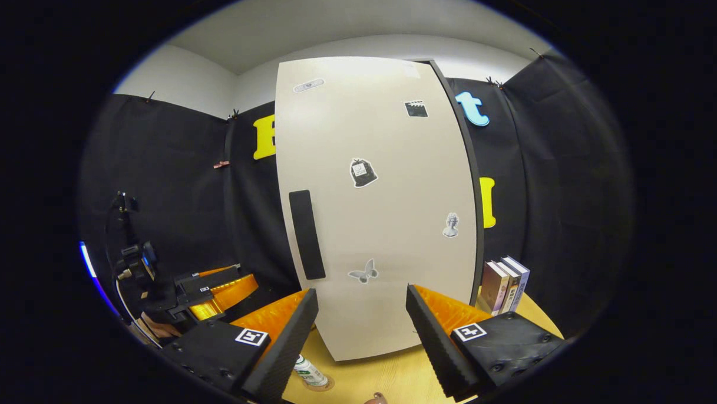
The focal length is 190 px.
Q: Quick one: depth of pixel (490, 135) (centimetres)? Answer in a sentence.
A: The picture puts pixel (490, 135) at a depth of 89.0 cm.
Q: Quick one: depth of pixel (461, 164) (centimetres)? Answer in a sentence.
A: The picture puts pixel (461, 164) at a depth of 34.5 cm.
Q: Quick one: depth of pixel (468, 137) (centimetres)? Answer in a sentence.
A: The picture puts pixel (468, 137) at a depth of 34.7 cm.
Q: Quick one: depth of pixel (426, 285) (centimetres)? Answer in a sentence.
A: The picture puts pixel (426, 285) at a depth of 34.1 cm.
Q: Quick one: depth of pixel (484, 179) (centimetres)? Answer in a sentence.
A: The picture puts pixel (484, 179) at a depth of 90.1 cm.
